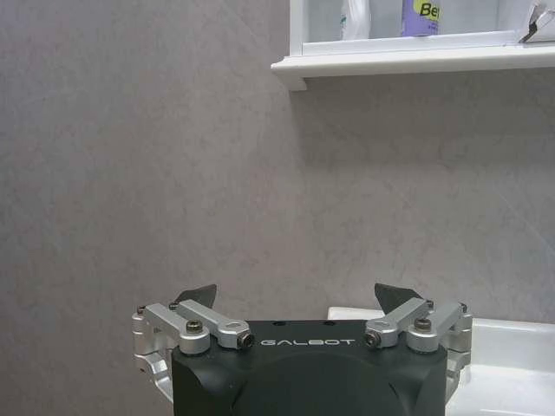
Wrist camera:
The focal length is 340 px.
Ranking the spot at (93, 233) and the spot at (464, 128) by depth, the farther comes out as the spot at (93, 233).
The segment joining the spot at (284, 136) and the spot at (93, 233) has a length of 0.402 m.
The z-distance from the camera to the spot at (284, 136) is 0.568 m.
